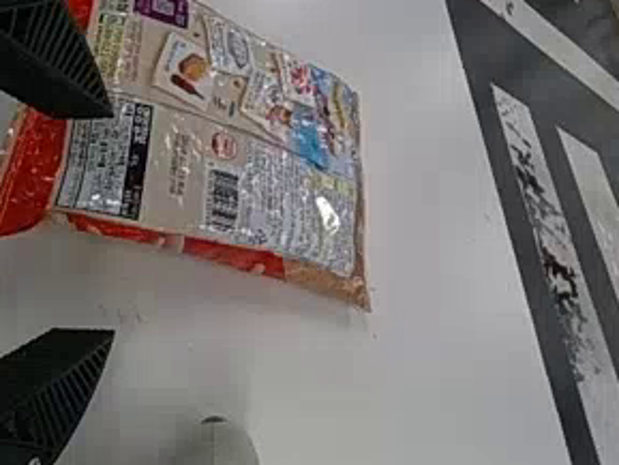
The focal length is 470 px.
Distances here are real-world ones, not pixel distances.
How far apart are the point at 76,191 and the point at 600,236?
320.5cm

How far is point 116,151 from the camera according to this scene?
206mm

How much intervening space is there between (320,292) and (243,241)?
0.091m

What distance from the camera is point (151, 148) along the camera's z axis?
0.699 ft

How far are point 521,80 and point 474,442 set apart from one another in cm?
320.0

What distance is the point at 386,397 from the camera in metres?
0.311

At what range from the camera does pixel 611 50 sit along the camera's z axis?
17.221 ft

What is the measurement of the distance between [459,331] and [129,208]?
0.287m

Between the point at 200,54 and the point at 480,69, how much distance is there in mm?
2797

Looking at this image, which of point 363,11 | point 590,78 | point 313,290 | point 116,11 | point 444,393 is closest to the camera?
point 116,11

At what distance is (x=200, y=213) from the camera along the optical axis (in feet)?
0.727

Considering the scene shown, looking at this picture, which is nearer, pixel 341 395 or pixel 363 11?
pixel 341 395

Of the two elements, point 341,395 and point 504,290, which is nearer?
point 341,395

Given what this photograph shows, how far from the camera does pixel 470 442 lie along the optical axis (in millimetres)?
346

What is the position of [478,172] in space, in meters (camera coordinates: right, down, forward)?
(0.180, -0.065, 0.512)

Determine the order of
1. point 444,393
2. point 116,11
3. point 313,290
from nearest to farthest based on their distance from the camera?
point 116,11
point 313,290
point 444,393

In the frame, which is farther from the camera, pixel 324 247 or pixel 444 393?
pixel 444 393

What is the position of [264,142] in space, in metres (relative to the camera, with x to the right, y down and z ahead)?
(-0.025, -0.050, 0.256)

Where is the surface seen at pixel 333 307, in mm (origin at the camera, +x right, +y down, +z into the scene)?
(15, 49, 311)

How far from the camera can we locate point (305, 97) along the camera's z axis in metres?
0.295

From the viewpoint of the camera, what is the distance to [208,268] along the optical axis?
262 mm

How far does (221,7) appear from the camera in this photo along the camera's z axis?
0.354 meters

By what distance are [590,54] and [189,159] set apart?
5.355 meters
